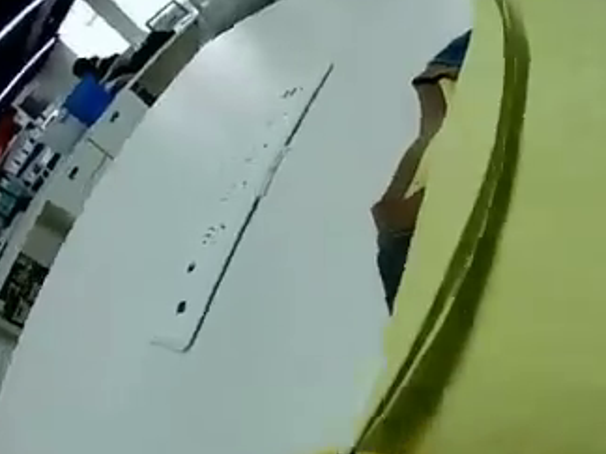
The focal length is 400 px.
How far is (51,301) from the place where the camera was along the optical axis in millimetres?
549

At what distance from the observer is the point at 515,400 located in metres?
0.109

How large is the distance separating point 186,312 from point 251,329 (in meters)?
0.072

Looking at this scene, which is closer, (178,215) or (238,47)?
(178,215)

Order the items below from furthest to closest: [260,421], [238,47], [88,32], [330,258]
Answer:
1. [88,32]
2. [238,47]
3. [330,258]
4. [260,421]

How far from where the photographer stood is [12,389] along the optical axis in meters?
0.497

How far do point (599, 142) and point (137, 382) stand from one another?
1.075 feet

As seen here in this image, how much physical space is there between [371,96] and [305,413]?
0.233 m

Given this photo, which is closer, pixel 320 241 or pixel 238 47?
pixel 320 241

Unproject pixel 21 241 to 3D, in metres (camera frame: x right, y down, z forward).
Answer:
(-1.548, 0.013, 1.763)

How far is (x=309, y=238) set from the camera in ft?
0.771

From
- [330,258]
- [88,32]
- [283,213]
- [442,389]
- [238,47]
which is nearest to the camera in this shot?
[442,389]

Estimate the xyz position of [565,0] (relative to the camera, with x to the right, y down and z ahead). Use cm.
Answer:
(18.7, -18.2, 21.3)

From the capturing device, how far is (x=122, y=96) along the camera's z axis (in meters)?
2.063

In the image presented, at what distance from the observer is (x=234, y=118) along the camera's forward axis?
1.444ft

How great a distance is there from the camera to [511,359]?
11.9 cm

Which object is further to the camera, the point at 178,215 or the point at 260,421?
the point at 178,215

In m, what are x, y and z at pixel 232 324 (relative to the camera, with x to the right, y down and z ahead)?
(-0.043, 0.058, 0.232)

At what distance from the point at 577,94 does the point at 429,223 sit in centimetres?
11.5

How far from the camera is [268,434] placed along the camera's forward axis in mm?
169

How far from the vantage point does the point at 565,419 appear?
0.308ft

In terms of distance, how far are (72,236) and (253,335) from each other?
626 mm

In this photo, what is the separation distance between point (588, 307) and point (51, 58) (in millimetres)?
7509
